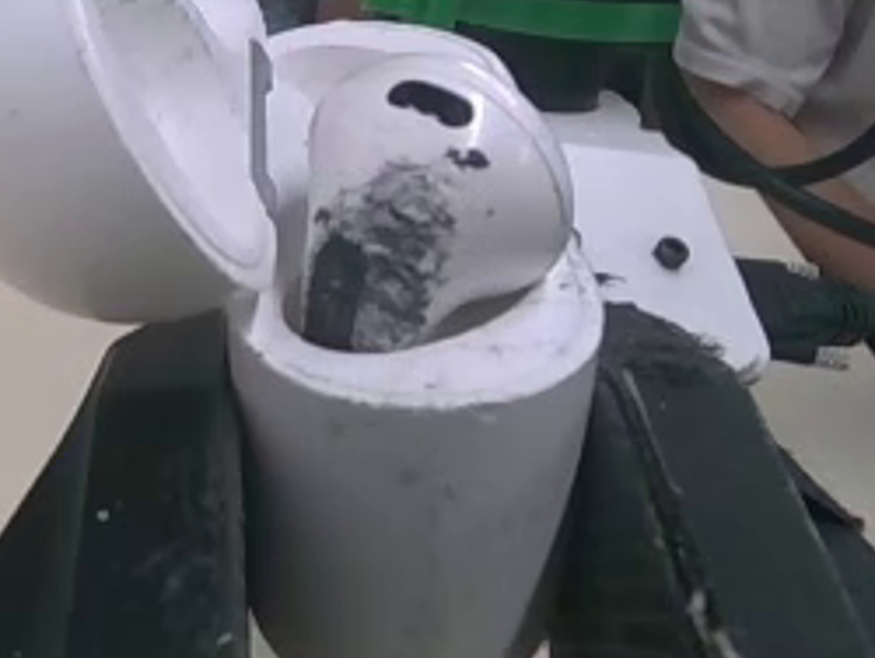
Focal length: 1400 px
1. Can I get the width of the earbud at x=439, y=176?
It's about 14 mm across.
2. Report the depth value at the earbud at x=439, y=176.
Roughly 74 mm from the viewpoint.
